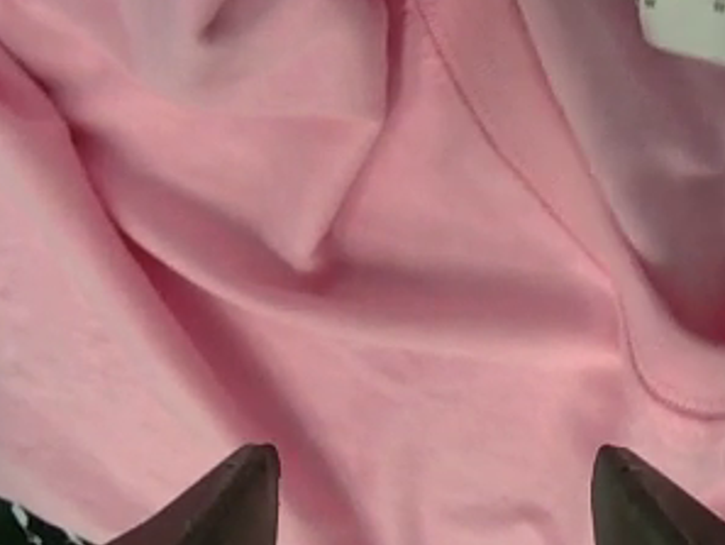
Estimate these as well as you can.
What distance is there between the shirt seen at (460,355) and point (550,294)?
Measured in 3D, the distance from the shirt seen at (460,355) to point (550,294) is 31 millimetres.
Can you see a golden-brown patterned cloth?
No
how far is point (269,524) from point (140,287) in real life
Straight-line distance, point (140,287) to point (269,524): 131 millimetres.
